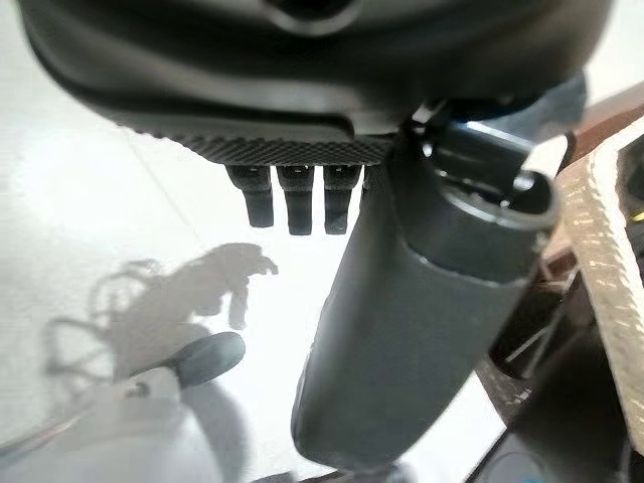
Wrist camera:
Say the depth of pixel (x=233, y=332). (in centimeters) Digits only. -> 57.2
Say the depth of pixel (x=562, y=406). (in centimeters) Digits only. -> 65.0
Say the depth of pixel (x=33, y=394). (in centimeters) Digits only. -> 48.9
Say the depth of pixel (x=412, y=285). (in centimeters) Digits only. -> 6.4
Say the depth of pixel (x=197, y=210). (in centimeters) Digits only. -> 59.0
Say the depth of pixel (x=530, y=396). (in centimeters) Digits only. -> 71.7
